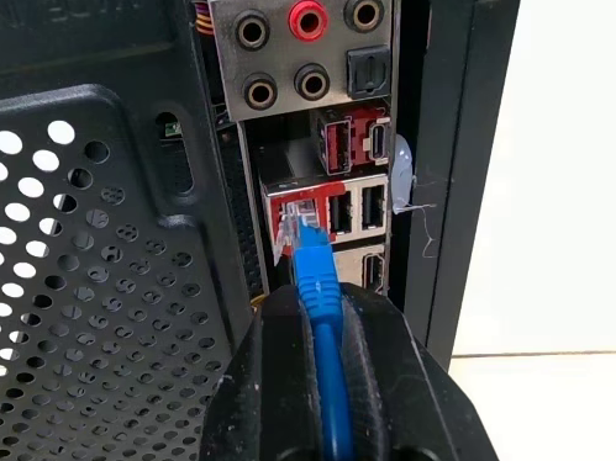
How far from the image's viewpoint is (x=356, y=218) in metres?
0.14

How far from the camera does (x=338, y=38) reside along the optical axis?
4.26 inches

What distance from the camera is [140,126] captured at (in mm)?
103

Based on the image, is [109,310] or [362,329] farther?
[109,310]

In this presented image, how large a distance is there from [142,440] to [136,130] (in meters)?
0.12

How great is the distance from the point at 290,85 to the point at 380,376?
0.07 meters

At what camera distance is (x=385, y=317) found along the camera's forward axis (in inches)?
2.96

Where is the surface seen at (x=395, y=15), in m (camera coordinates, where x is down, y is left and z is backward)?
(-0.046, -0.019, -0.109)

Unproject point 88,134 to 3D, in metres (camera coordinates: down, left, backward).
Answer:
(-0.020, 0.046, -0.099)

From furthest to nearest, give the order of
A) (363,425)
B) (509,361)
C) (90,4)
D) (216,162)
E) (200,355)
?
(509,361), (200,355), (216,162), (90,4), (363,425)

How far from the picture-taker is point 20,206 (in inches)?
4.13

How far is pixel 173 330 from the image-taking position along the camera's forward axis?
0.462 ft

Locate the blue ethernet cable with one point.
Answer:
(312, 285)

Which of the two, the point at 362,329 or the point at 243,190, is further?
the point at 243,190

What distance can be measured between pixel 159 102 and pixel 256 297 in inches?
2.51

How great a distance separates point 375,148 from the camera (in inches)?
4.99

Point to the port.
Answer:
(291, 217)

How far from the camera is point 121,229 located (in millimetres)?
117

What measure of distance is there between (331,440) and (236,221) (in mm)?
73
